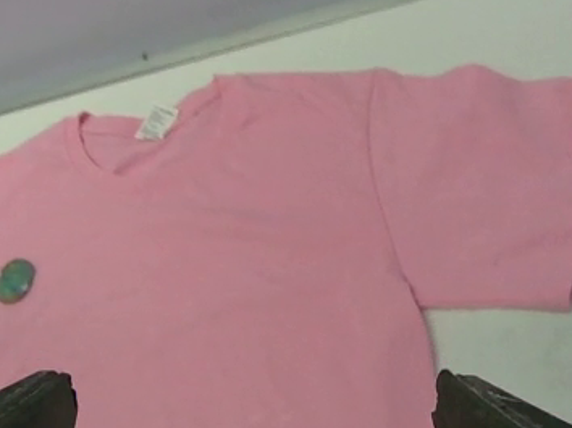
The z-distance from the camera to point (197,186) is 548 mm.
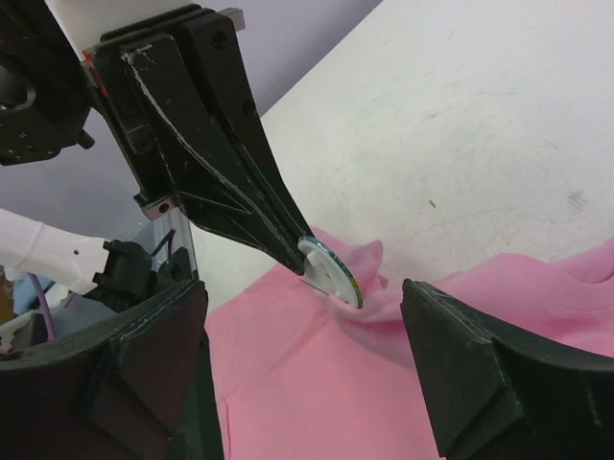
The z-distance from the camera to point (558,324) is 265 mm.
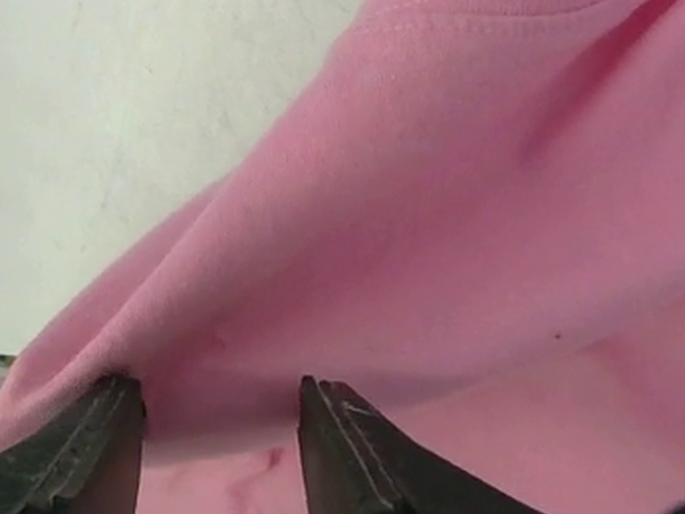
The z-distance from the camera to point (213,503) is 404 mm.
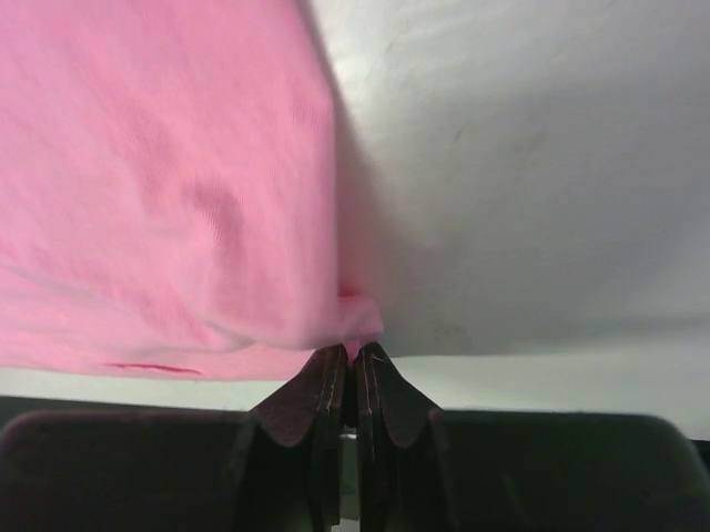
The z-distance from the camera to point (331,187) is 99 mm.
